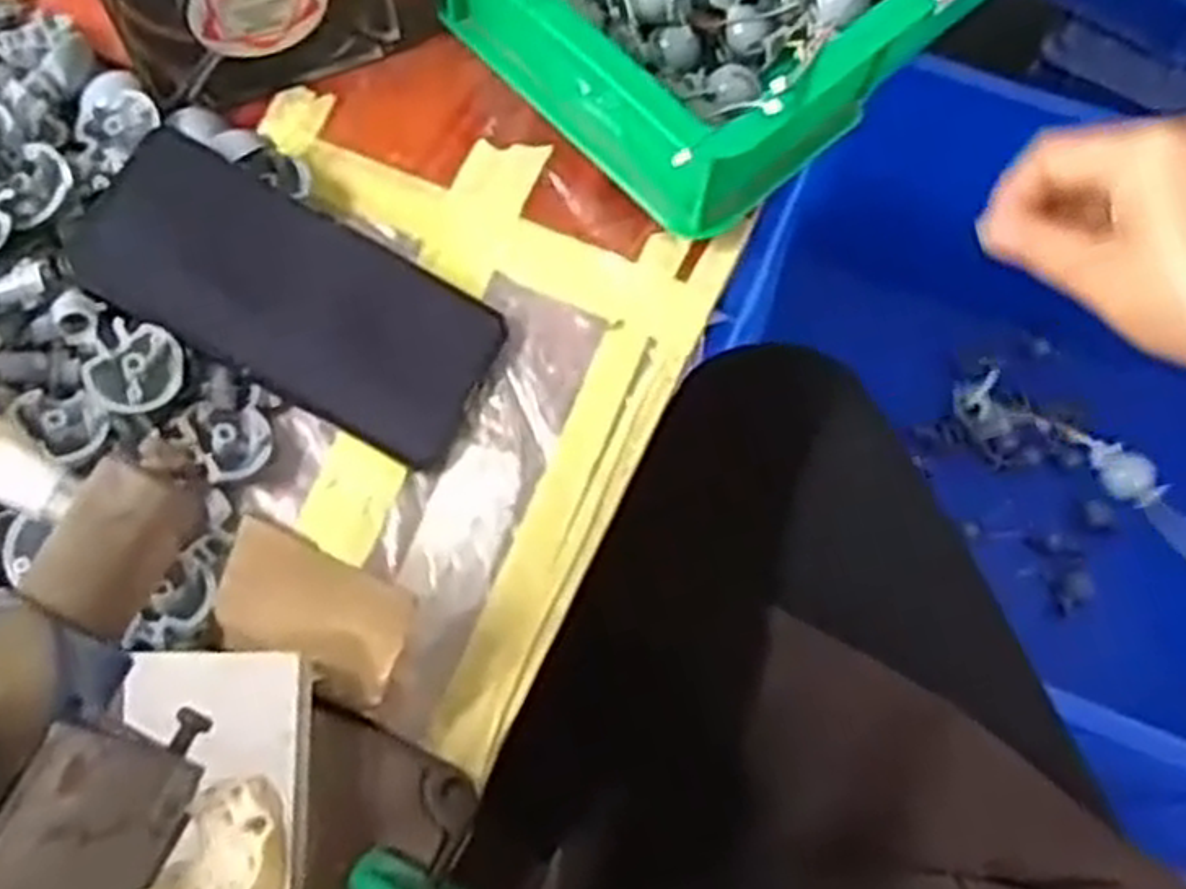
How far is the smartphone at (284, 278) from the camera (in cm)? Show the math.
Edges: (99, 196), (475, 406)
Physical size across the line of sight ≈ 17.9 cm
Apparent size = √((475 - 99)² + (406 - 196)²) = 431 px
Focal length ≈ 1180 px
Depth = focal length · physical size / apparent size = 1180 · 17.9 / 431 = 49.0 cm
